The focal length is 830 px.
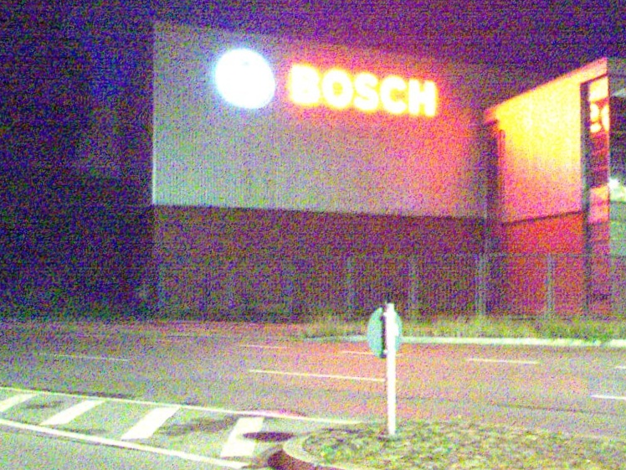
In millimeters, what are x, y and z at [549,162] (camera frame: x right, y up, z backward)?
(9762, 2909, -33526)

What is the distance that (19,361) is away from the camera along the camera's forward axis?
1655 cm

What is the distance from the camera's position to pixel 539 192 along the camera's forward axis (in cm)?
3425

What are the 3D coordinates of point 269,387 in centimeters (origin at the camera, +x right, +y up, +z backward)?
(-57, -203, -1159)

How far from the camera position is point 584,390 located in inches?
415

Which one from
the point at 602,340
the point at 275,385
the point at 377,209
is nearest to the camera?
the point at 275,385

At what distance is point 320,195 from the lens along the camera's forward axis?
37.0 m

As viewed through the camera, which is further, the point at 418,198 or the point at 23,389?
the point at 418,198

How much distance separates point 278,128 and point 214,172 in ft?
10.9

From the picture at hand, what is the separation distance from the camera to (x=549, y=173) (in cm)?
3351

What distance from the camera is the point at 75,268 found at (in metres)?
49.5

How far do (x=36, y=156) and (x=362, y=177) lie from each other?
14.5m

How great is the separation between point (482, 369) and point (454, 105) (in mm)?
27502

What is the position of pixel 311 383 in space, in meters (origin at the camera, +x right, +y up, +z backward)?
(0.01, -2.09, -12.20)

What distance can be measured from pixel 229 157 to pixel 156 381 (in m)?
23.7

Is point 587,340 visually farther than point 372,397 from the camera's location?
Yes

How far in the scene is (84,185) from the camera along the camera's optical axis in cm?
4143

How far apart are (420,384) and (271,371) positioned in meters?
3.13

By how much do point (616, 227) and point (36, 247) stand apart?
25181 mm

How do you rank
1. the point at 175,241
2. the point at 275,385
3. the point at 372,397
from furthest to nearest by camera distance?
the point at 175,241, the point at 275,385, the point at 372,397

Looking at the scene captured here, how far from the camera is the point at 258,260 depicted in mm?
36028

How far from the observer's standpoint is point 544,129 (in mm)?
34019

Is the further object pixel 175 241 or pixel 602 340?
pixel 175 241
